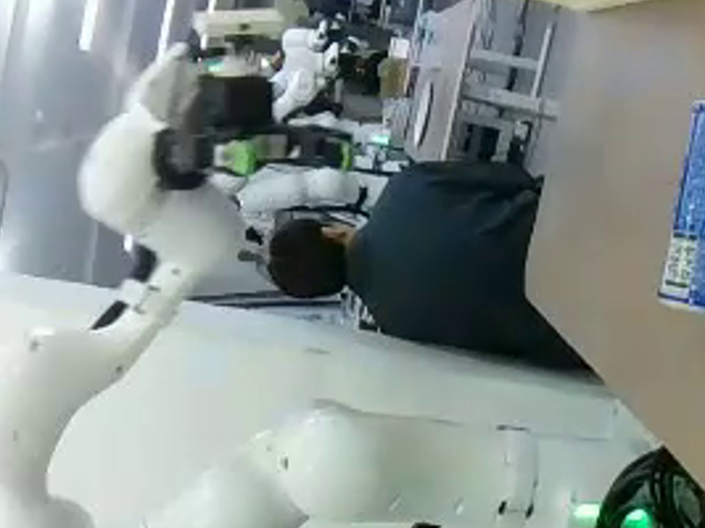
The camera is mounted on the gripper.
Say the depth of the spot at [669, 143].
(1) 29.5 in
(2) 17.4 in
(1) 29.5 in
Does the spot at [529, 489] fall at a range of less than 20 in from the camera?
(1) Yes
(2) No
(2) No
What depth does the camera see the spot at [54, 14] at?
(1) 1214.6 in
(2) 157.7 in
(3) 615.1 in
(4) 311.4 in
(2) 157.7 in
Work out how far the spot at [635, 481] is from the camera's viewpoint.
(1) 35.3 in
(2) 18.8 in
(1) 35.3 in
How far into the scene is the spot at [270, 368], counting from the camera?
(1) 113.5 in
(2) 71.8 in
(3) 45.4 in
(2) 71.8 in
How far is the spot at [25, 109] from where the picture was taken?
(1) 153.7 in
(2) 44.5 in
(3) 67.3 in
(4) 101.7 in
(1) 153.7 in
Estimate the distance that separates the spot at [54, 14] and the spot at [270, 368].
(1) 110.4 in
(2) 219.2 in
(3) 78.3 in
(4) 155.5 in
(1) 110.4 in
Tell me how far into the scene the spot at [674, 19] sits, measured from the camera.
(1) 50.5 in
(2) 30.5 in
(2) 30.5 in
